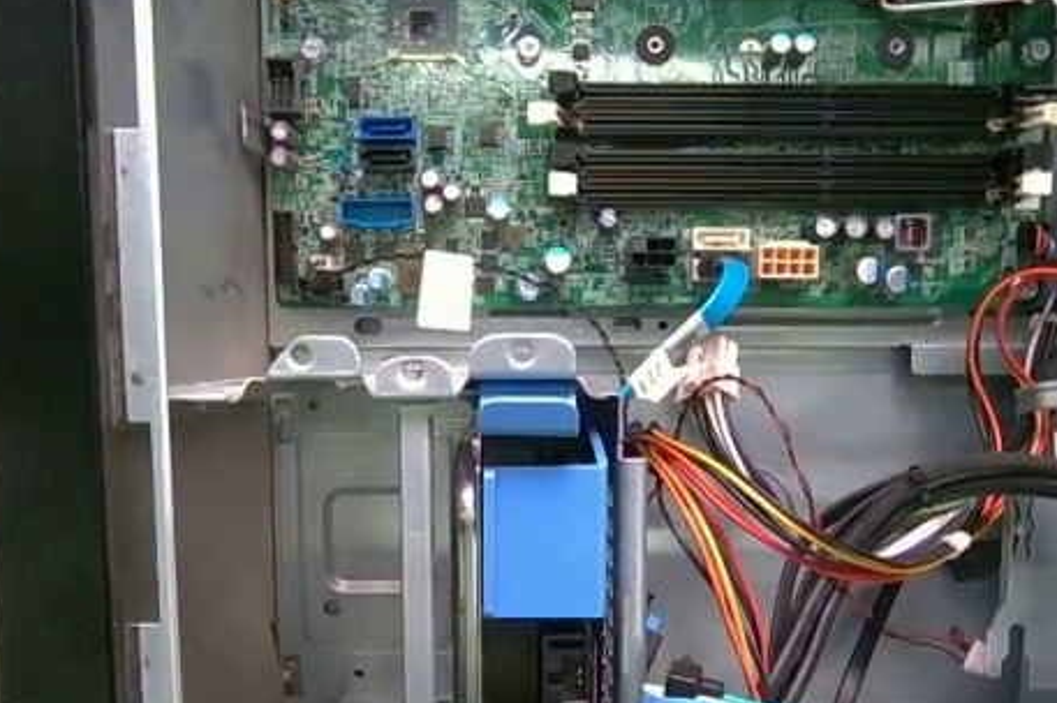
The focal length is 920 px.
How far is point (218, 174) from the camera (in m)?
0.24
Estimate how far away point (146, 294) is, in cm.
14.2
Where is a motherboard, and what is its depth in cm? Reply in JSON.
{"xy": [600, 86], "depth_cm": 28.1}
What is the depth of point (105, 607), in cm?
14.0
